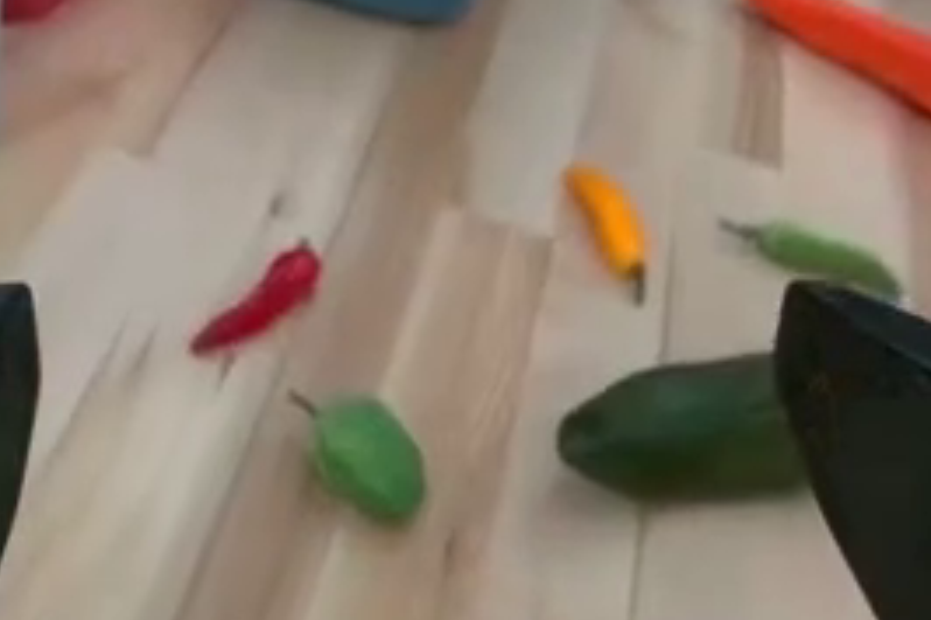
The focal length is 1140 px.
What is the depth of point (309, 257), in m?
0.395
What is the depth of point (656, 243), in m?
0.434
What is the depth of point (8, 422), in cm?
9.8
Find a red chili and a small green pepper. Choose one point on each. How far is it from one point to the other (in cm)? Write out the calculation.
Red chili: pixel (281, 292), depth ≈ 38.4 cm
Small green pepper: pixel (369, 460), depth ≈ 32.9 cm
Gap in the image plane ≈ 4.9 cm
Depth gap = 38.4 - 32.9 = 5.5 cm
Straight-line distance = sqrt(gap in the image plane^2 + depth gap^2) = sqrt(4.9^2 + 5.5^2) = 7.4 cm
